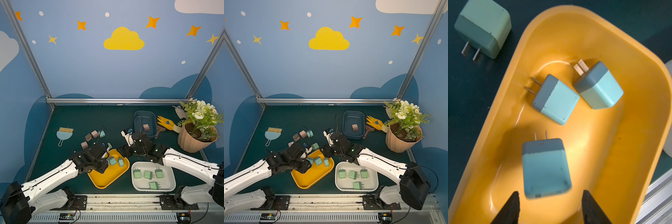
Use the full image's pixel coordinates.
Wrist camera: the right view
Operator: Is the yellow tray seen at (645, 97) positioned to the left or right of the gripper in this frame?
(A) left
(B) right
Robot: (B)
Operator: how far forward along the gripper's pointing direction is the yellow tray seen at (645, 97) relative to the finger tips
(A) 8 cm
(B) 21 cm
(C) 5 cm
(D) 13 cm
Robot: (A)
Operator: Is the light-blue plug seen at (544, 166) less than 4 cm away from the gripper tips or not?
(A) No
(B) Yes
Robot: (B)
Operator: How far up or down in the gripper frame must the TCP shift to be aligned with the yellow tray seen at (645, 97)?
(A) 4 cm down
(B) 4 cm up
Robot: (B)
